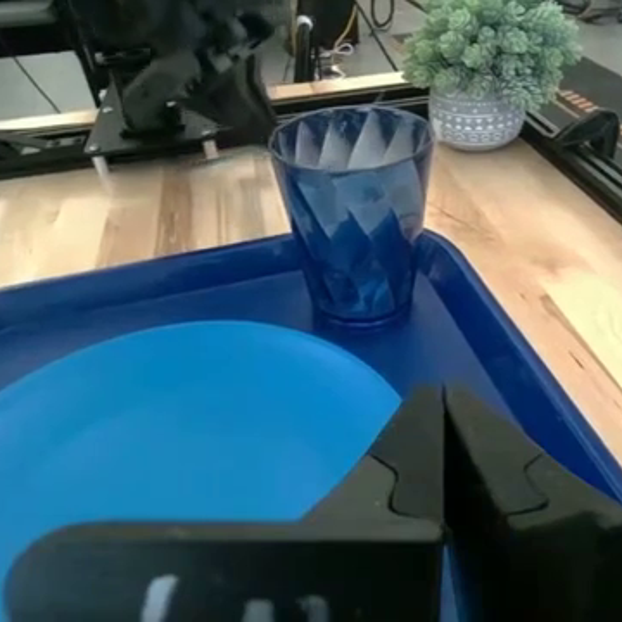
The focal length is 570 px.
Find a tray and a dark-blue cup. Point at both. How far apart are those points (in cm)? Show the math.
Tray: at (9, 330), depth ≈ 35.8 cm
Dark-blue cup: at (349, 152), depth ≈ 33.4 cm
Offset in the image plane ≈ 24.3 cm
Depth offset = 35.8 − 33.4 = 2.4 cm
Straight-line distance = √(offset in the image plane² + depth offset²) = √(24.3² + 2.4²) = 24.4 cm
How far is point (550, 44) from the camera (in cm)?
46.8
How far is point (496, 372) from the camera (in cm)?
31.1
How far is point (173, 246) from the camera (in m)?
0.430
